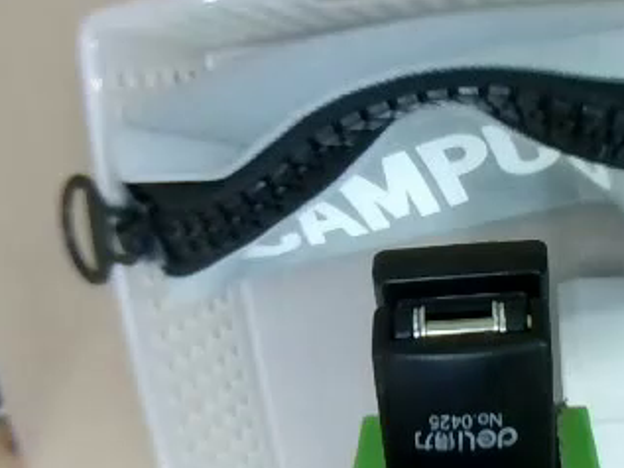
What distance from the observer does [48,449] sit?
398 mm

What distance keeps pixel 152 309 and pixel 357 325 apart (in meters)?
0.094

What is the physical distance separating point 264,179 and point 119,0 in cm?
17.8

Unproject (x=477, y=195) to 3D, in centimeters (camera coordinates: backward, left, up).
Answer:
(-26.0, -6.1, 1.4)

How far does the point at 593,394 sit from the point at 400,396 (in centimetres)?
12.7

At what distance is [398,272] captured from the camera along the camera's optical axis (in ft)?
0.402

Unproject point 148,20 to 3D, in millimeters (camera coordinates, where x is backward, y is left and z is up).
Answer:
(-239, 59, 74)

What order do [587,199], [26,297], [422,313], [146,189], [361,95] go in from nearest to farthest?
1. [422,313]
2. [361,95]
3. [146,189]
4. [587,199]
5. [26,297]

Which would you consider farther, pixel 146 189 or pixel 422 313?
pixel 146 189

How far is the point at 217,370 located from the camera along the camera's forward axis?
0.306 metres

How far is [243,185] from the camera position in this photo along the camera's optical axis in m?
0.197

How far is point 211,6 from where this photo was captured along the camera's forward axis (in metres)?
0.232

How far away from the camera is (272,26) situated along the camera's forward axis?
0.853 ft

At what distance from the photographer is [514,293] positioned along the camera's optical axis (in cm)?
11.7

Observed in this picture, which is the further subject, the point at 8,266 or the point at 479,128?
the point at 8,266

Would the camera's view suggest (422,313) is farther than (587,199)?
No

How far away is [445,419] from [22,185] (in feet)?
1.028

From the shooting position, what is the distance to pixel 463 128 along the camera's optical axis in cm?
23.2

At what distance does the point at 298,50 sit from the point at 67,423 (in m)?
0.268

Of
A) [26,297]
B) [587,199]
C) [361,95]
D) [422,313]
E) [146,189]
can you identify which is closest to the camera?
[422,313]

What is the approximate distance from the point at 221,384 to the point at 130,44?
0.148 m

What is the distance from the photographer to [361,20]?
0.256 m

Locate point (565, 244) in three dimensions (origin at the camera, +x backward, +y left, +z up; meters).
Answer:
(-0.273, -0.101, -0.004)
